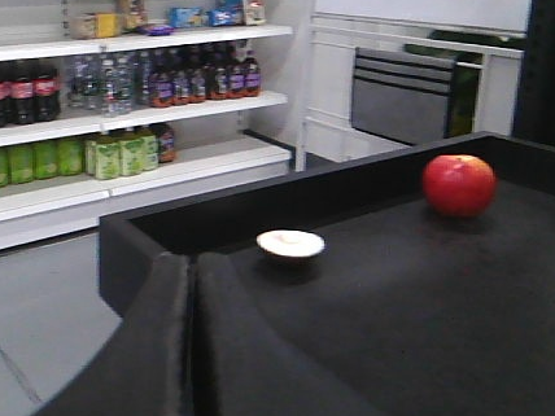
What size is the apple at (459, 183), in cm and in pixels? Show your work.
Actual span: about 8.7 cm
Opposite edges: (459, 154), (459, 217)
Apparent span = 217 - 154 = 63 px
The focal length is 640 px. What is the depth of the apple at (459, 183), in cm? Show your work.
Distance = focal length * actual span / apparent span = 640 * 8.7 / 63 = 88.4 cm
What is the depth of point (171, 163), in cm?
285.7
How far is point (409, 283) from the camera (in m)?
0.754
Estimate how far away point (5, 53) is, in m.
2.314
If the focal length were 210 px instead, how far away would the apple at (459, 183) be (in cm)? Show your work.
Distance = focal length * actual span / apparent span = 210 * 8.7 / 63 = 29.0 cm
